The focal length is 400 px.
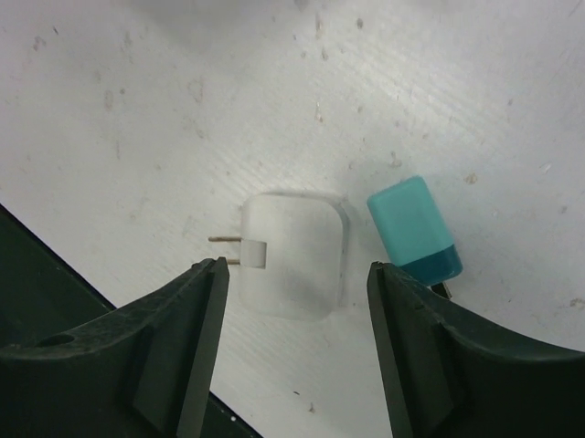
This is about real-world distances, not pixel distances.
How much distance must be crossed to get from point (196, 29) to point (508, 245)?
0.200 m

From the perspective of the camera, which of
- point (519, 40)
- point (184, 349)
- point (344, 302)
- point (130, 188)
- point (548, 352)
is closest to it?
point (548, 352)

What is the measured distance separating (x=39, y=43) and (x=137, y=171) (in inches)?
4.10

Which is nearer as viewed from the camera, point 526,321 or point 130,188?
point 526,321

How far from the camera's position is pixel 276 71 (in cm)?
21.1

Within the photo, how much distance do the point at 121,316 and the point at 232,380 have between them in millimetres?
172

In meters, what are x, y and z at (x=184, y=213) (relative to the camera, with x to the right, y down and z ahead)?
(-0.064, -0.004, 0.238)

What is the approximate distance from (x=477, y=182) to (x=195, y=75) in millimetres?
162

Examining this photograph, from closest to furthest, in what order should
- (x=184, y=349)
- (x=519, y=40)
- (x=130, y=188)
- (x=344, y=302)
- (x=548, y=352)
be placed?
1. (x=548, y=352)
2. (x=184, y=349)
3. (x=519, y=40)
4. (x=344, y=302)
5. (x=130, y=188)

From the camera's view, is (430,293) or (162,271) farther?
(162,271)

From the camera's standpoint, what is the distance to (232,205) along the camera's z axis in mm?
229

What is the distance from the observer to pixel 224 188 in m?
0.229

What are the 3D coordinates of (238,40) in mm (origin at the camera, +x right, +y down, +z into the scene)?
(-29, -97, 214)

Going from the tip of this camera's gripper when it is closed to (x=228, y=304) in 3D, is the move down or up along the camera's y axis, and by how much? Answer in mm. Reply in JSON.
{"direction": "down", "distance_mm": 33}

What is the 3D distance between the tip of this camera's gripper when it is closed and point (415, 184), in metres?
0.060

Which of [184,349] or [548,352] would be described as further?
[184,349]

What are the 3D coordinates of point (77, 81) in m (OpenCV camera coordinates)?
(-0.133, -0.085, 0.247)

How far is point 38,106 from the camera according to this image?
0.258 metres

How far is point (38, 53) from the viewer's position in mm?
252

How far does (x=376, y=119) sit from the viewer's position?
20.0cm

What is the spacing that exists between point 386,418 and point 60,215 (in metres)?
0.239

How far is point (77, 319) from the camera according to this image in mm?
271

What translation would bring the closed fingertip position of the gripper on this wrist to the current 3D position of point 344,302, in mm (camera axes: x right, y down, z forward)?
(27, 28, 69)

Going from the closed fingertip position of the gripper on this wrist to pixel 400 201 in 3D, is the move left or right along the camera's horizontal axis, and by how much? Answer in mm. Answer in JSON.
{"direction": "right", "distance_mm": 43}

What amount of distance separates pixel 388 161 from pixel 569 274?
0.102m

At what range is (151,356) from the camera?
0.081 metres

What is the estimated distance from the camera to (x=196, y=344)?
116 millimetres
